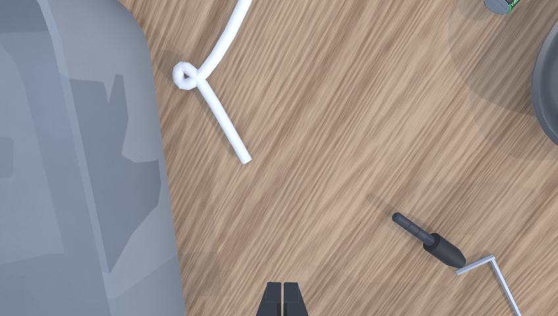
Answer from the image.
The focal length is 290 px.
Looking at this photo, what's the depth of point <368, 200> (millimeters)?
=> 185
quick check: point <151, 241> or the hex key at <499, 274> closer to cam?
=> point <151, 241>
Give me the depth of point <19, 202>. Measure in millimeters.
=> 188
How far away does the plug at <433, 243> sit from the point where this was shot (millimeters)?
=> 180
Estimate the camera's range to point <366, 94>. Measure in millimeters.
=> 168
